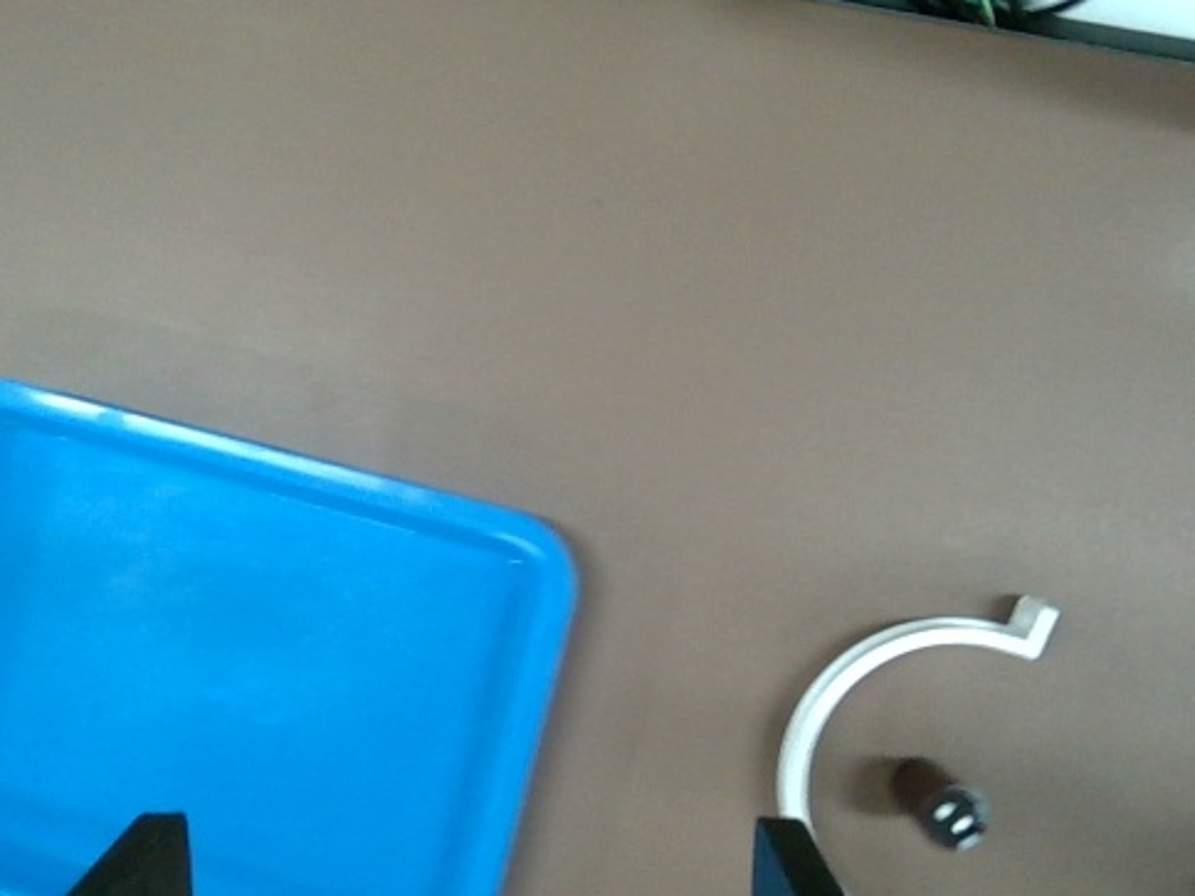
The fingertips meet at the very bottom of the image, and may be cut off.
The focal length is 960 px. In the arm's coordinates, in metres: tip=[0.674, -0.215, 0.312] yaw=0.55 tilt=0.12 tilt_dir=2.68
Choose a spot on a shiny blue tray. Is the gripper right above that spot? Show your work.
Shiny blue tray: pixel (146, 613)
Going straight down, the gripper lands at: (551, 648)
Gap right in the image ~ -0.211 m
Gap up in the image ~ 0.015 m
Image right, in the arm's axes = (cos(yaw), sin(yaw)) = (cos(0.55), sin(0.55)) = (0.853, 0.523)
Image up, in the arm's axes = (-sin(yaw), cos(yaw)) = (-0.523, 0.853)
Move = gap right * image right + gap up * image up = -0.211 * (0.853, 0.523) + 0.015 * (-0.523, 0.853) = (-0.188, -0.098) m
Goal = tip + move = (0.674, -0.215) + (-0.188, -0.098) = (0.486, -0.313) m
Length of the move = sqrt((-0.188)**2 + (-0.098)**2) = 0.212 m
Lined up (within 0.02 m)? 0.212 >= 0.02, so no
